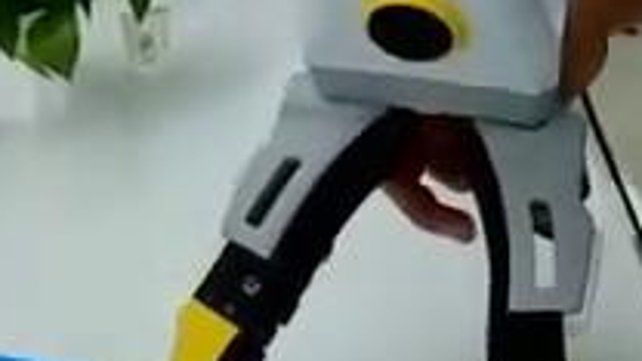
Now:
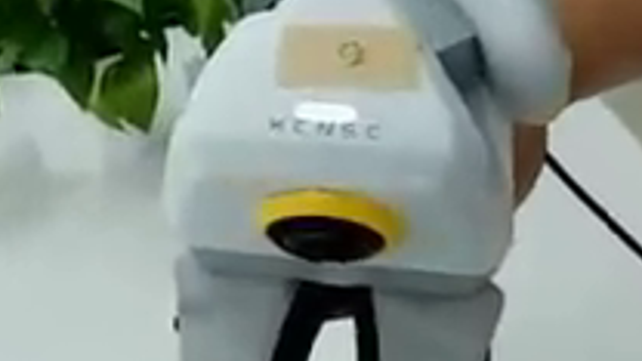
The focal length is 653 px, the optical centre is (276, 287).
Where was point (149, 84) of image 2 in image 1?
[70, 35]
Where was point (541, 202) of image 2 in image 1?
hidden
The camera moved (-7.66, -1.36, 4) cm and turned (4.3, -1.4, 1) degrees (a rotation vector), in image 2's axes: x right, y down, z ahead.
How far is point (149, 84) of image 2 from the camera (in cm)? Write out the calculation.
In image 1: (70, 35)
Lens distortion: too large to triangulate
Depth by eye ≈ 58.7 cm
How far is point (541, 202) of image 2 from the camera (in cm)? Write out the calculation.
In image 1: hidden, so can't triangulate
Depth by eye ≈ 54.5 cm
